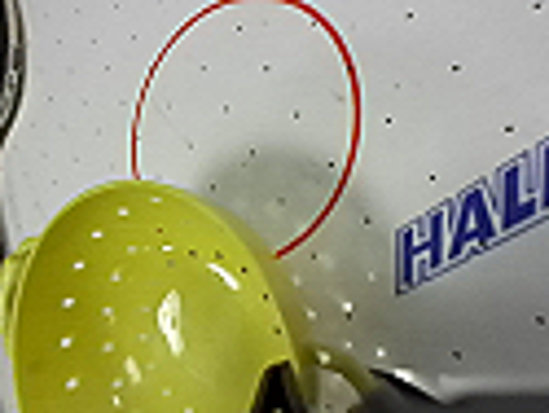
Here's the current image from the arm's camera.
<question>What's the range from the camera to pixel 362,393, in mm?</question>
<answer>113</answer>
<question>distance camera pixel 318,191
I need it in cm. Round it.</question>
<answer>15</answer>
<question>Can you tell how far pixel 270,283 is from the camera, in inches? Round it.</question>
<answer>5</answer>
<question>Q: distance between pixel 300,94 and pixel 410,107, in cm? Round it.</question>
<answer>4</answer>
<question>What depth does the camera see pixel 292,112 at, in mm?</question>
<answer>154</answer>
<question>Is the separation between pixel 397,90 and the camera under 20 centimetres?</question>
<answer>yes</answer>
